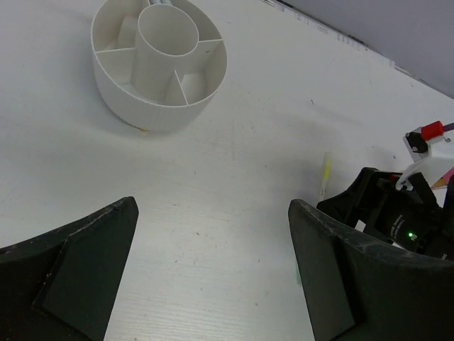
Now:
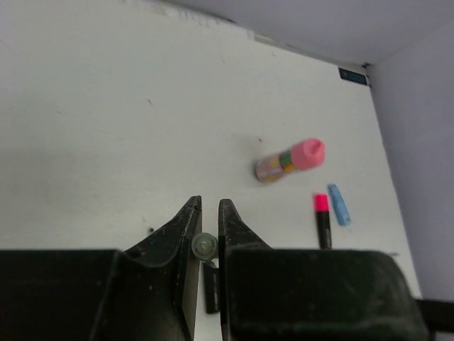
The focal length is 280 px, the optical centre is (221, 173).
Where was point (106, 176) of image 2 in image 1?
[275, 152]
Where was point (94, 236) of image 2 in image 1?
[261, 198]
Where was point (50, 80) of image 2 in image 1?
[246, 68]
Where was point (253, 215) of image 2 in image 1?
hidden
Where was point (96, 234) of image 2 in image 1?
[262, 197]
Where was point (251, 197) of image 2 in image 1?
hidden
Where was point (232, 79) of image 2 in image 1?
[375, 99]
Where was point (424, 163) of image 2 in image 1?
out of view
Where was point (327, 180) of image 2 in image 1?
hidden
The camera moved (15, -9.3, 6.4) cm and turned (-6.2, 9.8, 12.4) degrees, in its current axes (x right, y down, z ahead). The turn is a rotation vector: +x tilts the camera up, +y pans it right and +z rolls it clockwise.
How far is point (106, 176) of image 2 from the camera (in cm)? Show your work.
Match in image 1: (275, 152)
Lens distortion: small
With the camera's turn undone = (275, 152) rotated by (6.2, -9.8, -12.4) degrees = (218, 116)
Shift in x = 218 - 106 = 112 px
Pixels from centre = 218 - 221 = -3 px
Depth = (focal length × move right - pixels from centre × move ahead) / shift = (280 × 15 - (-3) × 6.4) / 112 = (4200 - (-19.2)) / 112 = 4219.2 / 112 = 37.7 cm
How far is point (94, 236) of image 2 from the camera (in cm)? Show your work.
Match in image 1: (261, 198)
Lens distortion: small
With the camera's turn undone = (261, 198) rotated by (6.2, -9.8, -12.4) degrees = (214, 164)
Shift in x = 214 - 94 = 120 px
Pixels from centre = 214 - 221 = -7 px
Depth = (focal length × move right - pixels from centre × move ahead) / shift = (280 × 15 - (-7) × 6.4) / 120 = (4200 - (-44.8)) / 120 = 4244.8 / 120 = 35.4 cm
